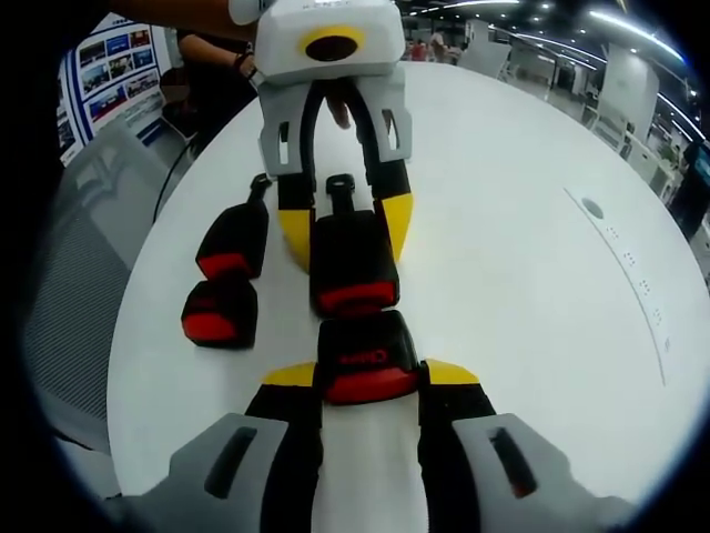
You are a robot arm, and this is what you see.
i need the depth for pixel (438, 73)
Close to 708 mm.
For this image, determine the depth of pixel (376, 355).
Roughly 108 mm from the viewpoint.
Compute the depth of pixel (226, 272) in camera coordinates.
The depth is 153 mm.
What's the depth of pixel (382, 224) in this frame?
The depth is 155 mm.
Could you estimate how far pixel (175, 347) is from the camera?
It's roughly 135 mm from the lens.
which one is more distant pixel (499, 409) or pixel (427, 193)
The farther one is pixel (427, 193).
